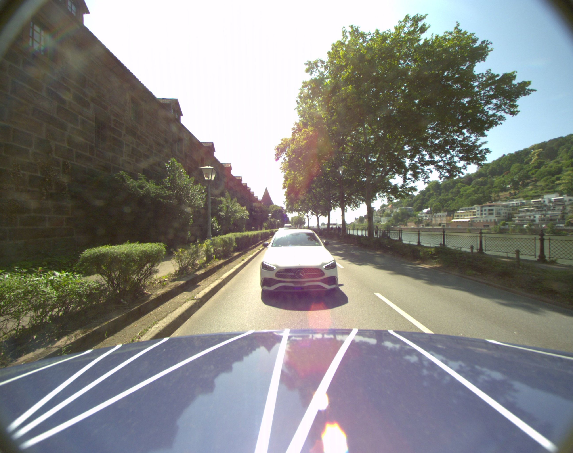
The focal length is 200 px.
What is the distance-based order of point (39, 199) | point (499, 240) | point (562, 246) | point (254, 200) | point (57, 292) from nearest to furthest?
1. point (57, 292)
2. point (39, 199)
3. point (562, 246)
4. point (499, 240)
5. point (254, 200)

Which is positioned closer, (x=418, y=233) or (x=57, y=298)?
(x=57, y=298)

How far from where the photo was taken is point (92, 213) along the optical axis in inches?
295

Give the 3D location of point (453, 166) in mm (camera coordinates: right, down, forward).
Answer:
(14665, -5546, 17793)

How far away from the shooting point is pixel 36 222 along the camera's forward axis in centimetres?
622

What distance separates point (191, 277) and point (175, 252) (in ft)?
22.2

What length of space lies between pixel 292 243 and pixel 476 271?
5.96m

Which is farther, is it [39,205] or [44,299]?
[39,205]

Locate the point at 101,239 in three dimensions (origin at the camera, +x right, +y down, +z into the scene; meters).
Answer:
(-7.80, 0.47, 8.42)

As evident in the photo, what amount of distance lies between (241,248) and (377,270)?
662cm

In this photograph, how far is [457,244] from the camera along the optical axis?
11995 millimetres

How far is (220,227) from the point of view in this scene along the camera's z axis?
20.6 metres

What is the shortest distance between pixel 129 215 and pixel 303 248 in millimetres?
7553

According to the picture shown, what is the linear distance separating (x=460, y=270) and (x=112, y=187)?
42.9ft

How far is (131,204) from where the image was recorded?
844 centimetres

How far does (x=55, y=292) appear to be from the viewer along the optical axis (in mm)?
2402

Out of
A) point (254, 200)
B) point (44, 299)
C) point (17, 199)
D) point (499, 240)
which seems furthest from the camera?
point (254, 200)

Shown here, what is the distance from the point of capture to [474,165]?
15992 mm

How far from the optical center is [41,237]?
20.7ft

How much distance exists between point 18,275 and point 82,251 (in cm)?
298

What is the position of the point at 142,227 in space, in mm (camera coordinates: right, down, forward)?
(-6269, -73, 8674)

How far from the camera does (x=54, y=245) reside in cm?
673

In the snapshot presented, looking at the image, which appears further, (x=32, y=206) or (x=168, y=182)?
(x=168, y=182)
